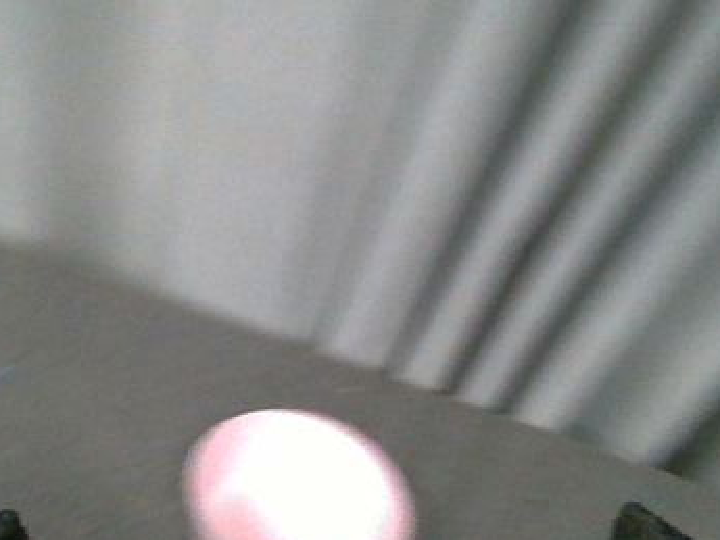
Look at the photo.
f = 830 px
The point at (391,407) appears at a camera distance of 60.1 cm.
Seen from the camera, the point at (547,249) lies at a depth of 54.6 cm.
The camera is separated from the point at (205,299) by 62.9 cm.
The point at (453,422) is at a depth of 61.1 cm.
The depth at the point at (84,236) is 62.4 cm.
